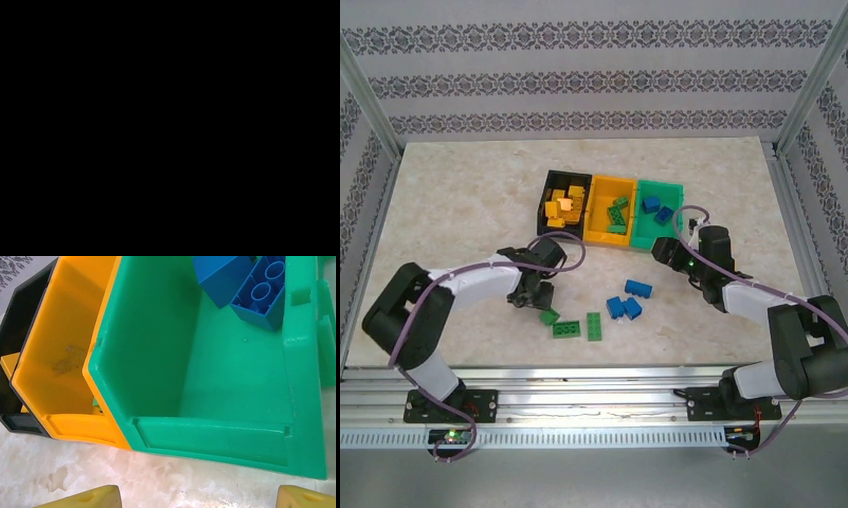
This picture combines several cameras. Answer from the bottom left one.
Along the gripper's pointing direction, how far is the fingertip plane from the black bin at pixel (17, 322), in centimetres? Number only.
26.5
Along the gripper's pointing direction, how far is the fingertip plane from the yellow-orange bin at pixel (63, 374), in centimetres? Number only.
16.5
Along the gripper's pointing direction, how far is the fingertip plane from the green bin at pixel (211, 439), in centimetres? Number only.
4.3
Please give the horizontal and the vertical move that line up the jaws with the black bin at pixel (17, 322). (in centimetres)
23.0 to the left; 2.5 up
